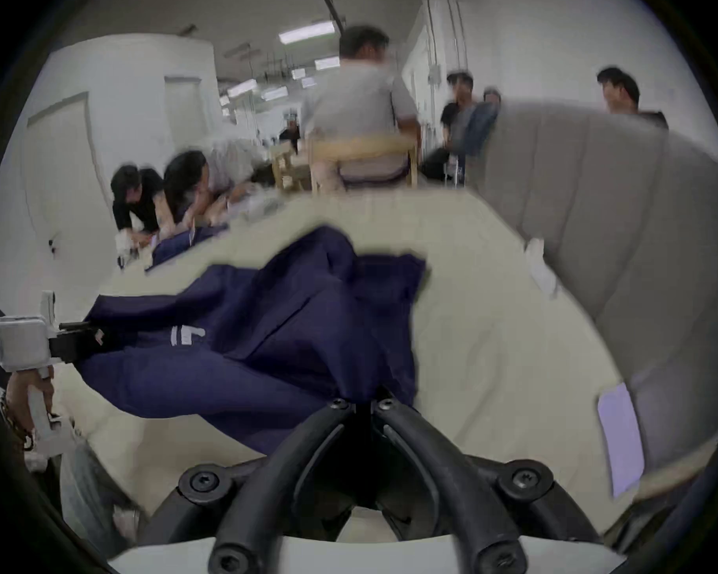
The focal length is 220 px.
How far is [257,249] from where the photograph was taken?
566mm

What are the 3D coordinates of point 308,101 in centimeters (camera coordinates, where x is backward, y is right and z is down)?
(-79.5, -24.1, -86.7)

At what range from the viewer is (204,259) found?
0.581 m

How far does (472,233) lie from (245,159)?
1.098m

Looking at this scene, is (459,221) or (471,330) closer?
(471,330)

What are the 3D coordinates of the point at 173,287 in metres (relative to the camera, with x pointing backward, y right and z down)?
(-0.487, -0.519, 0.000)

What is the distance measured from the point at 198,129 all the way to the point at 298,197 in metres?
3.390

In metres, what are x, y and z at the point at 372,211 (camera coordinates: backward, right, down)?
(-0.673, 0.043, -0.236)

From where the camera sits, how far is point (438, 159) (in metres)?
1.708

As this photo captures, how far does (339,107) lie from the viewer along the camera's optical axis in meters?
0.742

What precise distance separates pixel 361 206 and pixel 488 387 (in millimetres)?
651

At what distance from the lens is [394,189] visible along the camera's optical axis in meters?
0.859

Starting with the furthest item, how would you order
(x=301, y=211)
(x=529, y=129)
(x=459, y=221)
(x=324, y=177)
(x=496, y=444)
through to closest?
(x=324, y=177), (x=301, y=211), (x=459, y=221), (x=529, y=129), (x=496, y=444)

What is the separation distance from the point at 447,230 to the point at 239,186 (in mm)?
1015

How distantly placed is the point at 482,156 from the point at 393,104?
460 mm

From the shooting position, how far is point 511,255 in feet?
1.391

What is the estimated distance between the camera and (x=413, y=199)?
2.409 feet

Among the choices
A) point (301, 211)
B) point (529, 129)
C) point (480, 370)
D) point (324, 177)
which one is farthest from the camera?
point (324, 177)

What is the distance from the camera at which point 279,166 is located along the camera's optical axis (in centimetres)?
117.8

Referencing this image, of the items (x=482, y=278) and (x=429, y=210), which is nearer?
(x=482, y=278)

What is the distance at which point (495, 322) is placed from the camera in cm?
29.9

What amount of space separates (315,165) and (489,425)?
107.8 cm

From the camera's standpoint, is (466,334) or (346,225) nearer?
(466,334)
